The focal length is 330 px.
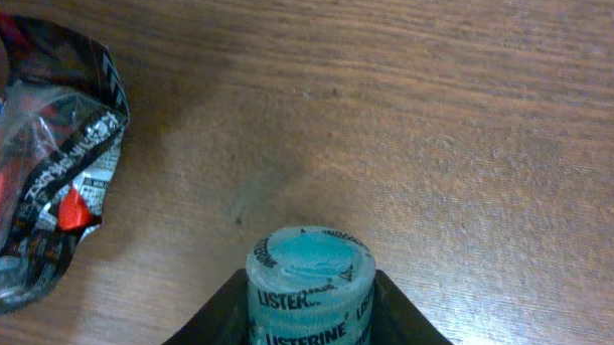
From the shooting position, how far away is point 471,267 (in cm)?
14.6

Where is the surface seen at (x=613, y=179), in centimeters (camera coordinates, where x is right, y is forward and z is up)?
(13.5, 14.2, -0.3)

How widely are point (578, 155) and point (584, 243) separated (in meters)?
0.039

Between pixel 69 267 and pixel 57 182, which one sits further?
pixel 69 267

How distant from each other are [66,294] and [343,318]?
0.151 m

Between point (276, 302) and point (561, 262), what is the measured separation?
13.9cm

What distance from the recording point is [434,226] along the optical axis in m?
0.147

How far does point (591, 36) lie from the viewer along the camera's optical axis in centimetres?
14.2

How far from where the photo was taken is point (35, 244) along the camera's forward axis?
132 millimetres

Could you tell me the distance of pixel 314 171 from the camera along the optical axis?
15.0 cm

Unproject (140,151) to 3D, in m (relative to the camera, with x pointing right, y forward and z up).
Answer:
(-0.079, 0.154, 0.010)

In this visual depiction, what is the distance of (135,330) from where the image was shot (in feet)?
0.508

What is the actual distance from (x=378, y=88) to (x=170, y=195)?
0.357 ft

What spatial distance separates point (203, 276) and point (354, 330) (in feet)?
0.318

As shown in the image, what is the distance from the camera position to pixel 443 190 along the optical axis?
0.481ft

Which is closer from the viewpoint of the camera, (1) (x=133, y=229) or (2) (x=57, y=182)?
(2) (x=57, y=182)

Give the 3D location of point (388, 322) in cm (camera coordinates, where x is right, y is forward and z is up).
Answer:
(1.7, 7.0, -3.2)

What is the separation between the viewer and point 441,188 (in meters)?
0.147

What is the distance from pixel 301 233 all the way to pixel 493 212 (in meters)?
0.098

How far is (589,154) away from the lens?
0.143 metres
